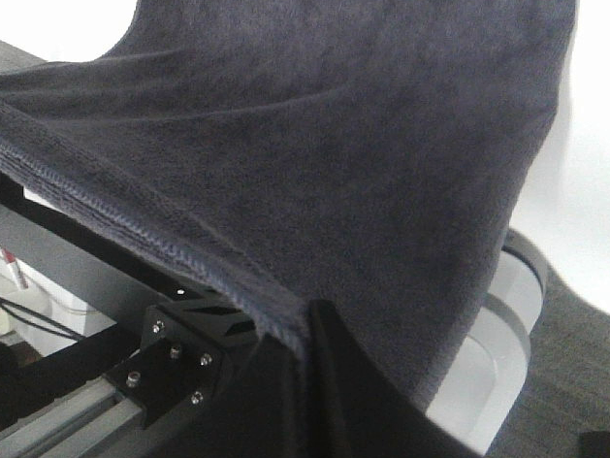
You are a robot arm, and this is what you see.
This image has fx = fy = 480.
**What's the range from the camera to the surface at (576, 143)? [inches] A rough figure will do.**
10

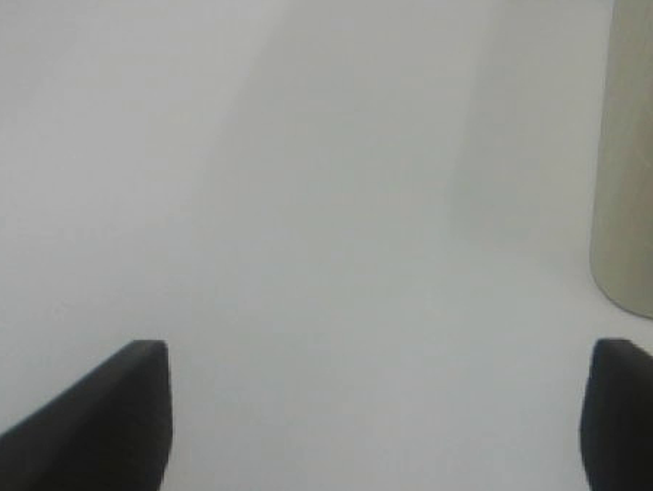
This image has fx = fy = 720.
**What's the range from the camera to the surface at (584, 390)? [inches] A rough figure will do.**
15

